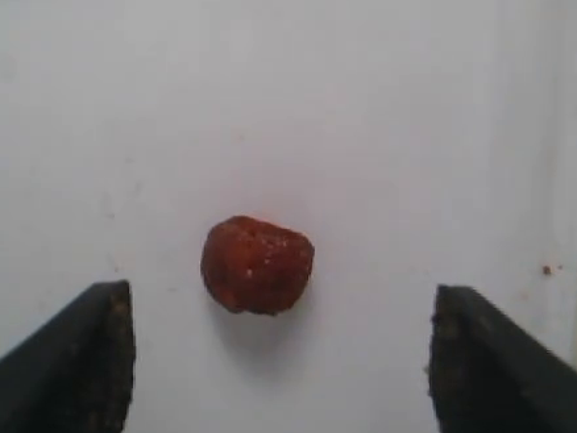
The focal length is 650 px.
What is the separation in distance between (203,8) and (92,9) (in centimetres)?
2.5

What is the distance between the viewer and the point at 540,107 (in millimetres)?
151

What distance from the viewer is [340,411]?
0.183m

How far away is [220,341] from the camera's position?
175 mm

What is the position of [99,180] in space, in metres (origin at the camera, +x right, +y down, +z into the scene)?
(-0.046, -0.009, 0.158)

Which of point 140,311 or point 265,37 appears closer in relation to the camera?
point 265,37

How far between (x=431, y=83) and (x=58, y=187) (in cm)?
9.3

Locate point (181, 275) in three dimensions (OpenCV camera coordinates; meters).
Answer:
(-0.027, 0.015, 0.167)

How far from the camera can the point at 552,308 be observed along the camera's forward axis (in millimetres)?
165

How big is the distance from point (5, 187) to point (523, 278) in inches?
5.13

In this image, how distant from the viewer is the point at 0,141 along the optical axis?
0.507 feet

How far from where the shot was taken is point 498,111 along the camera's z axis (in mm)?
151

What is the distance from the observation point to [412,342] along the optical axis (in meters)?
0.175

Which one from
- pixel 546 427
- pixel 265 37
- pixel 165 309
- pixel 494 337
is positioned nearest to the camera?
pixel 546 427

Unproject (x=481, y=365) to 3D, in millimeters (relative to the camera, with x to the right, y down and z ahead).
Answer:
(28, 21, 98)

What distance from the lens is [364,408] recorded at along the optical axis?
0.183 m

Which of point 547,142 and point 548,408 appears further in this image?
point 547,142

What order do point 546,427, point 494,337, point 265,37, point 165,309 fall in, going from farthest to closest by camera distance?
point 165,309
point 265,37
point 494,337
point 546,427

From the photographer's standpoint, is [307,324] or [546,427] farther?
[307,324]

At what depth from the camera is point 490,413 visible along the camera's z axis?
95 mm

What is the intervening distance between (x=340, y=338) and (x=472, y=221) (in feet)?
0.151

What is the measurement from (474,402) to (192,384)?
0.318 feet

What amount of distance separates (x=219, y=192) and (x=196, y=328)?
1.51 inches
